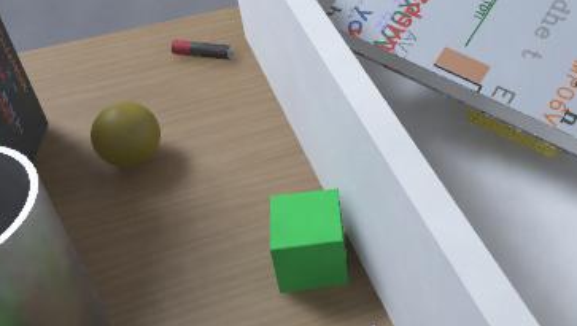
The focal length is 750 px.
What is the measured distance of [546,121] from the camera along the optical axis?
381mm

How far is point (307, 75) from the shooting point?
389mm

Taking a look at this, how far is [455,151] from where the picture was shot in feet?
1.484

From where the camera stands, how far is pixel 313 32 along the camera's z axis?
1.176 ft

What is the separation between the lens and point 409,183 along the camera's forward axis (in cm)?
28.1

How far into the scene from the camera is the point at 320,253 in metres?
0.381

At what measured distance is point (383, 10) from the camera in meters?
0.442
